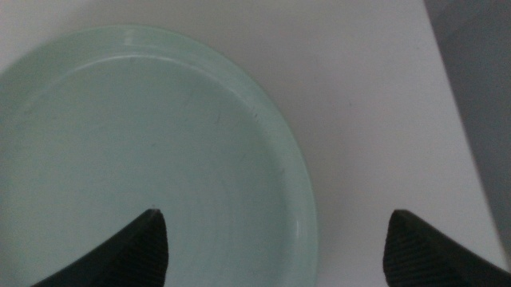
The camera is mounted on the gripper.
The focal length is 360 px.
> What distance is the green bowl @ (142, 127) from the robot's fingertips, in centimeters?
10.0 cm
